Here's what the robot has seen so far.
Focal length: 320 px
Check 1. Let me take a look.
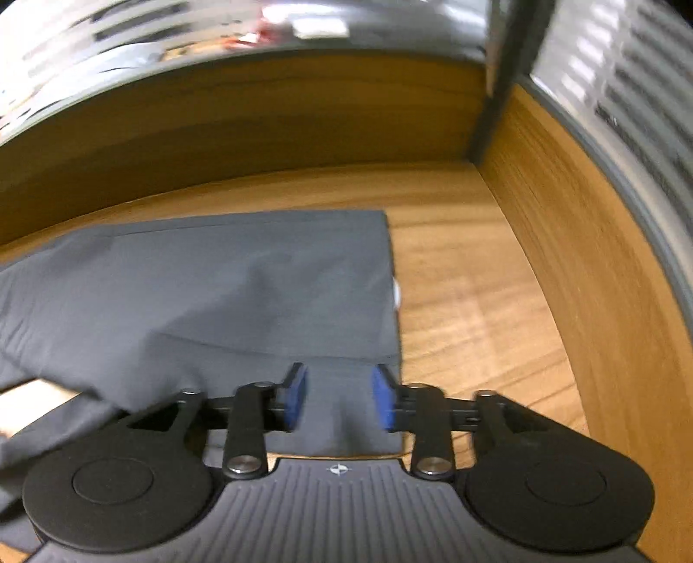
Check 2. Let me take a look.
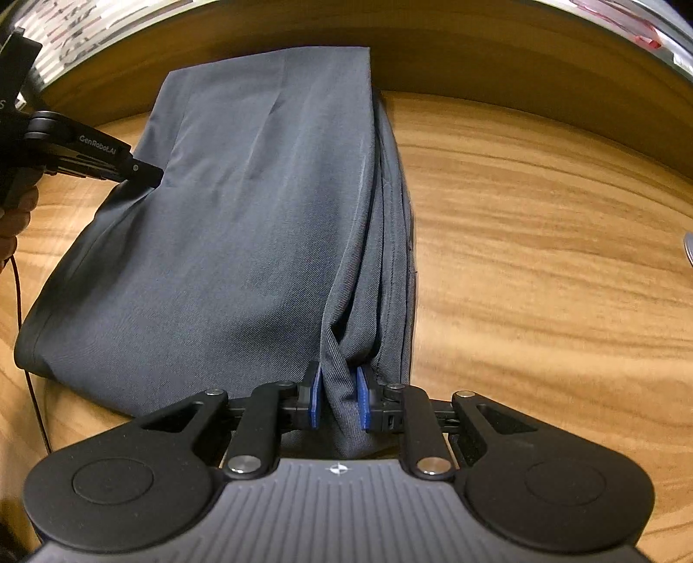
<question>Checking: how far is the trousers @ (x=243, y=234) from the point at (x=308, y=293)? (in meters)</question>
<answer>0.057 meters.</answer>
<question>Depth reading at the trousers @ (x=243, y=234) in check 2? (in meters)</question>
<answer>0.176 meters.</answer>
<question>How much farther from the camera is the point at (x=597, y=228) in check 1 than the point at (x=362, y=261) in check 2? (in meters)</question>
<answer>0.038 meters.</answer>
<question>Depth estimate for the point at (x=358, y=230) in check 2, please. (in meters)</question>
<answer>0.159 meters.</answer>
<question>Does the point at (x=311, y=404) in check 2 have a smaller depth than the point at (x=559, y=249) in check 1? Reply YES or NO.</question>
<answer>YES.</answer>
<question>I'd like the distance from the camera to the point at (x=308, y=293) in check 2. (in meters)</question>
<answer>0.152 meters.</answer>
